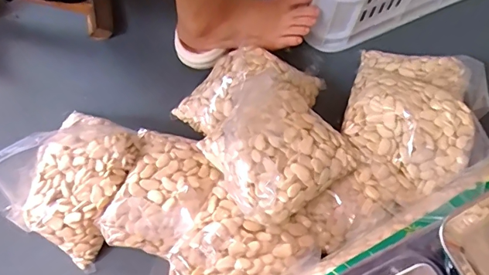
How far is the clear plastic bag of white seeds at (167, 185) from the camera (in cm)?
58.0
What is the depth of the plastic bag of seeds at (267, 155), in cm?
56.1
